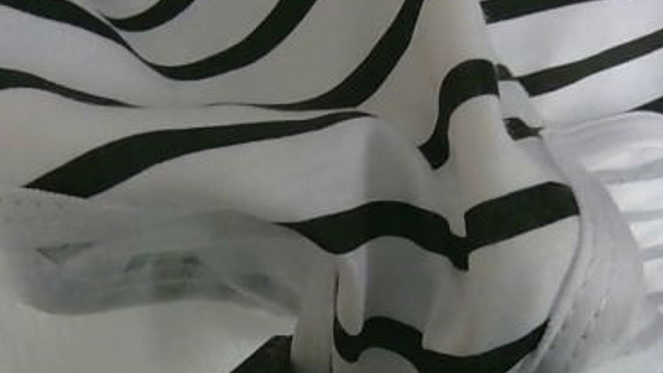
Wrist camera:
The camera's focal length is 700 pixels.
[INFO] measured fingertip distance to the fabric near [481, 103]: 2.8 inches
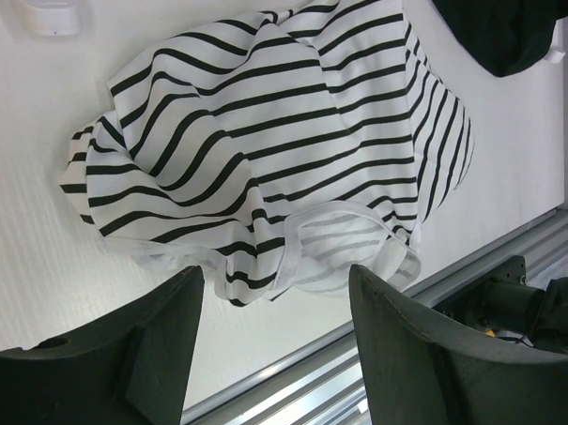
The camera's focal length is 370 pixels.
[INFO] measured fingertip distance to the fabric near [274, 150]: 5.4 inches
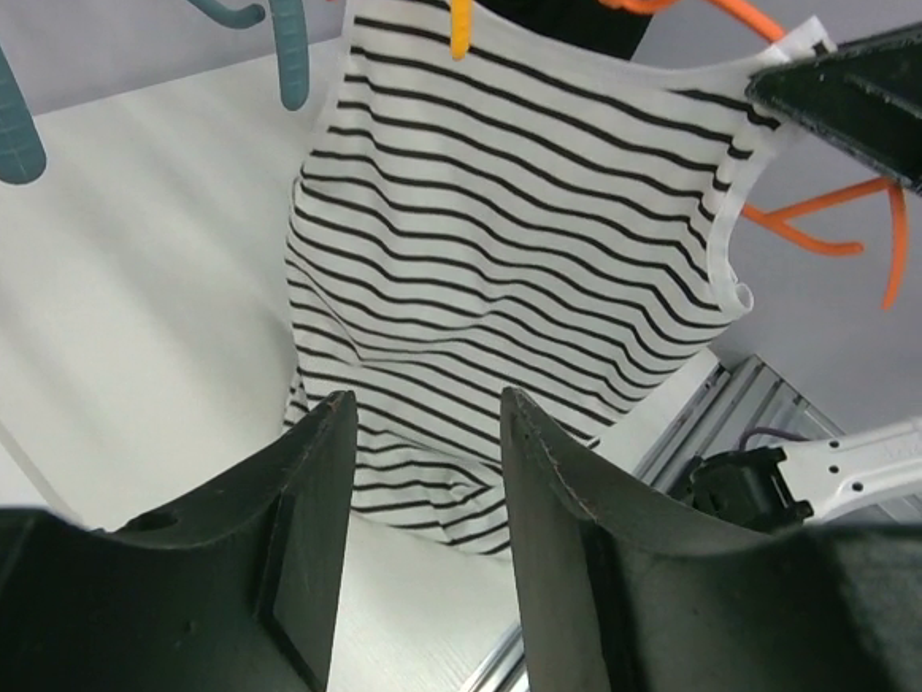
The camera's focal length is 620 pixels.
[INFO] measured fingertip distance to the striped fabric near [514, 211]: 10.1 inches
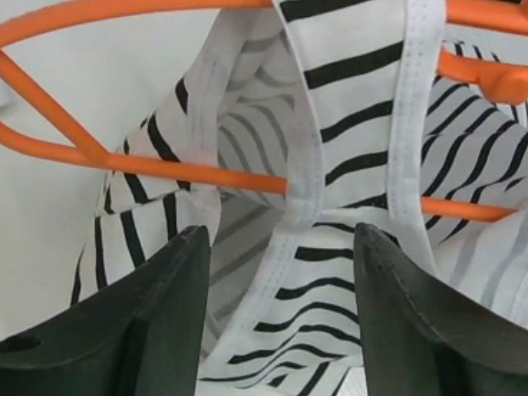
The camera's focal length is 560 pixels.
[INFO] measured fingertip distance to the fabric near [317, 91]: 1.6 inches
